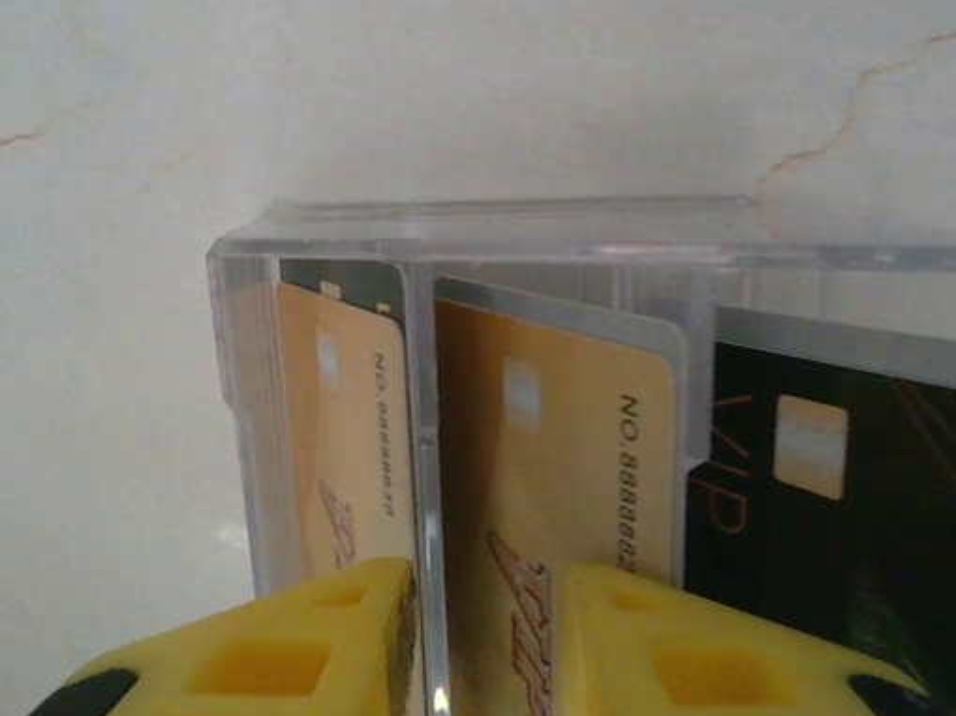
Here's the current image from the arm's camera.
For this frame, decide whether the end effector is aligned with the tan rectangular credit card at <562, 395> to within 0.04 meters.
Yes
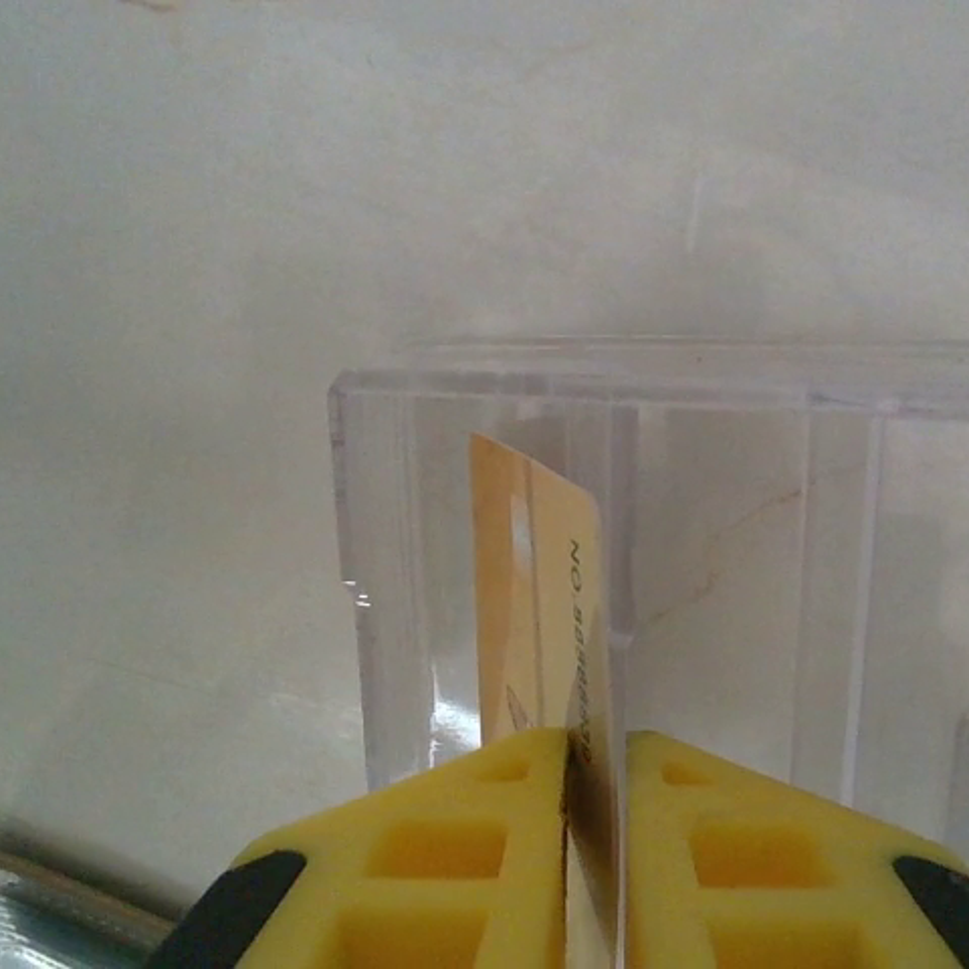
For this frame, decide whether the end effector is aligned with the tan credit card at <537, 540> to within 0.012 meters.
No
